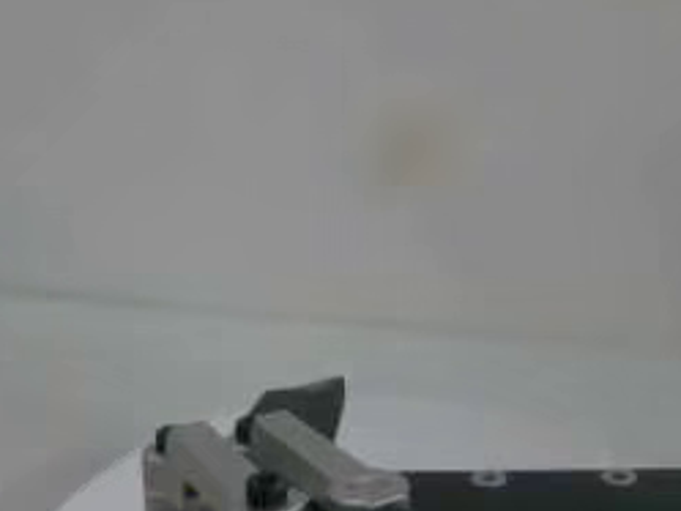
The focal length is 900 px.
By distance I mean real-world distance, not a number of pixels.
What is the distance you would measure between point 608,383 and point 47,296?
1.394 feet

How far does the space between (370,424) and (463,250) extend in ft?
0.712

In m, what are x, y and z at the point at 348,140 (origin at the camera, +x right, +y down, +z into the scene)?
(0.008, -0.087, 0.683)

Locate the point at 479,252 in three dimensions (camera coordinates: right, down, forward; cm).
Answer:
(11.0, -0.2, 70.0)

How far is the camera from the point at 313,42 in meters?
0.665

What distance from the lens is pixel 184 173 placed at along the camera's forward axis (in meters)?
0.700

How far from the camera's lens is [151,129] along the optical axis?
0.694m

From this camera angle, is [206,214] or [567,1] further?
[206,214]

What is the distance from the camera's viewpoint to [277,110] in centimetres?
68.2

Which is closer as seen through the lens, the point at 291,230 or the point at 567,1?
the point at 567,1

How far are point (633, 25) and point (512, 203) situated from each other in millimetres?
163

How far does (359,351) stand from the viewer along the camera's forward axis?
669 mm

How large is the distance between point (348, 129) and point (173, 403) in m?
0.234

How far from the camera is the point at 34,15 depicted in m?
0.688

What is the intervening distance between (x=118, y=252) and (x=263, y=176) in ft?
0.409

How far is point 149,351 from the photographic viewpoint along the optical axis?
2.137 feet

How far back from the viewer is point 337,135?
0.683m

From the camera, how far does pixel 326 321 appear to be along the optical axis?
715mm

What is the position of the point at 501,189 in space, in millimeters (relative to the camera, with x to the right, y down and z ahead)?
(125, -50, 683)

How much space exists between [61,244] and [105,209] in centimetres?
4.3

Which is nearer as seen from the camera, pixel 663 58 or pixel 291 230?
pixel 663 58
